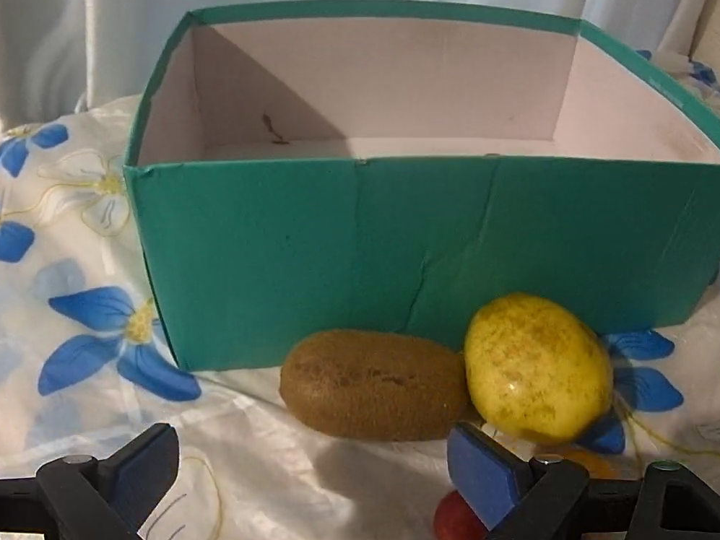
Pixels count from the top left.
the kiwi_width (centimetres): 4
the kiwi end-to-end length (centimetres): 7
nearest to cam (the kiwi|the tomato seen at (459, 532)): tomato
